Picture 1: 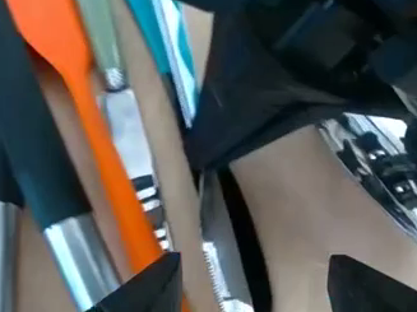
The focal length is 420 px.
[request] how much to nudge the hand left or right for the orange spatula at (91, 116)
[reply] left 7.0 centimeters
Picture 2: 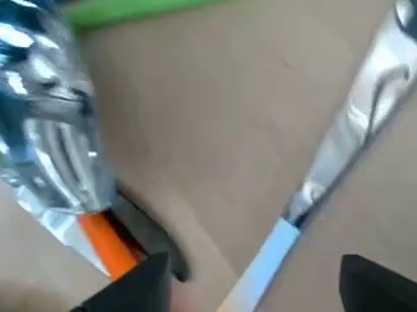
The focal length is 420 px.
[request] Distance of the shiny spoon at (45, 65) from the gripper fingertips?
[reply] about 13.9 centimeters
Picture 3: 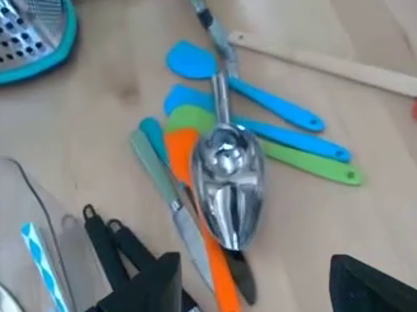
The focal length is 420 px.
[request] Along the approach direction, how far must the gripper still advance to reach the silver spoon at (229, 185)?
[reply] about 25.2 centimeters
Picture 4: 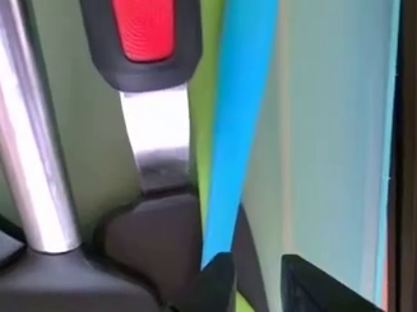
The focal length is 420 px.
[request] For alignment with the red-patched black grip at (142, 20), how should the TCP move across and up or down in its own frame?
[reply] left 2.7 centimeters / up 6.1 centimeters
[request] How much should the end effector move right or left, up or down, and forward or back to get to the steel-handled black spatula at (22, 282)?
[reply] left 8.5 centimeters / down 2.6 centimeters / forward 3.7 centimeters
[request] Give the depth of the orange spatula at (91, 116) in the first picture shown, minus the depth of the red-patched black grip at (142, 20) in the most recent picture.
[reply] 9.9 centimeters
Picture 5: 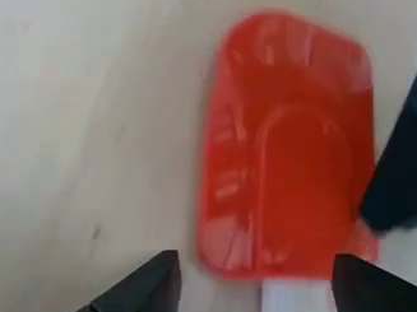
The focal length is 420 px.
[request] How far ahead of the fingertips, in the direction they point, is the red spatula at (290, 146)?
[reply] about 3.4 centimeters
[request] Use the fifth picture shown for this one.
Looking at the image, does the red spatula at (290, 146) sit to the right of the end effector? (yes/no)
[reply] yes
